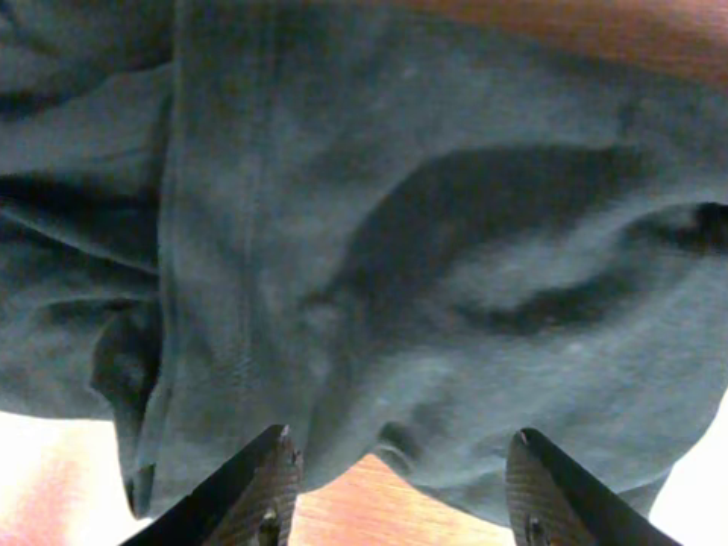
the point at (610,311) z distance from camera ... 13.0 centimeters.
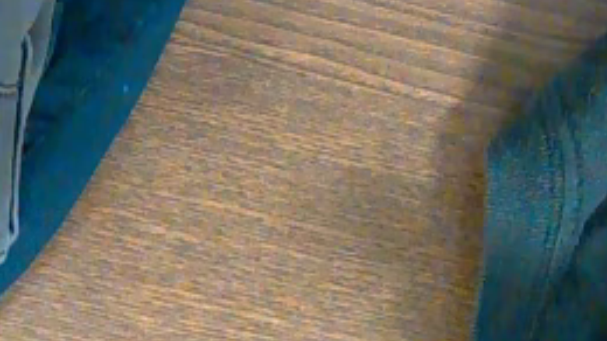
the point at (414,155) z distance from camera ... 23.3 centimeters.
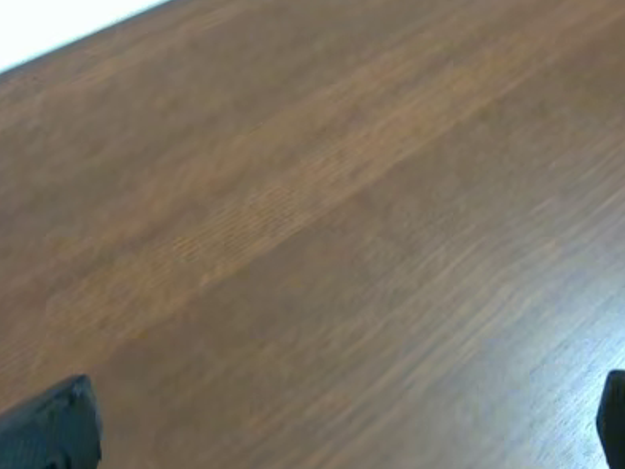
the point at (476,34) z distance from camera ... 31.8 centimeters.
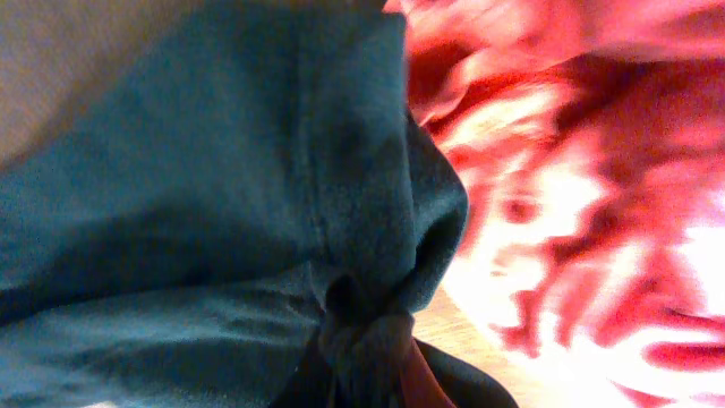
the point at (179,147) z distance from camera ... 16.0 centimeters.
